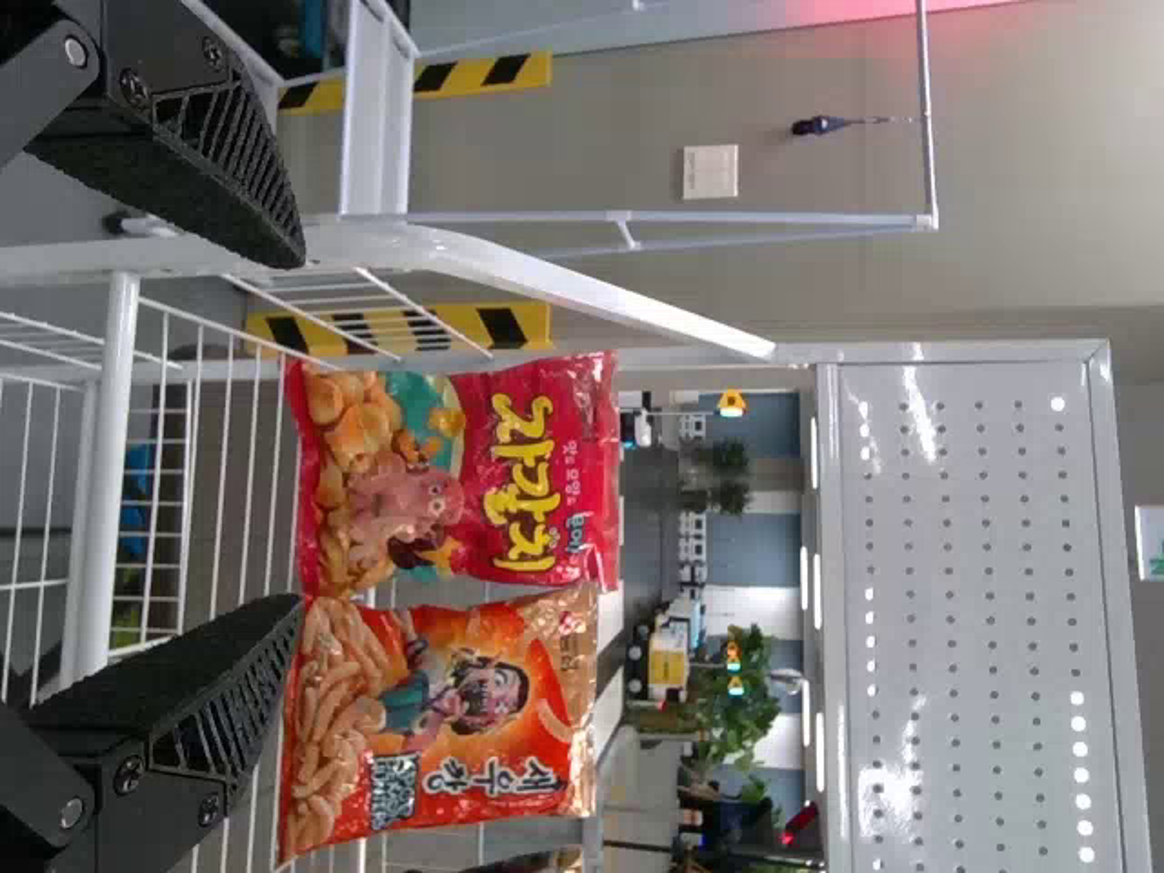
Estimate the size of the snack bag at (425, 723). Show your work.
Actual span ~ 20.2 cm
Opposite edges: (283, 730), (591, 715)
Span in the image = sqrt((591 - 283)**2 + (730 - 715)**2) = 308 px
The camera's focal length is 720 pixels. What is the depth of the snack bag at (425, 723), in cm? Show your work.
Depth = focal length * actual span / span in the image = 720 * 20.2 / 308 = 47.2 cm
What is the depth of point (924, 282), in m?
1.435
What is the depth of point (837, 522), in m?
0.491
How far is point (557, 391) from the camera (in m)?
0.498
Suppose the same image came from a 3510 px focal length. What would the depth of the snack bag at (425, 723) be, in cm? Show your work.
Depth = focal length * actual span / span in the image = 3510 * 20.2 / 308 = 230.2 cm
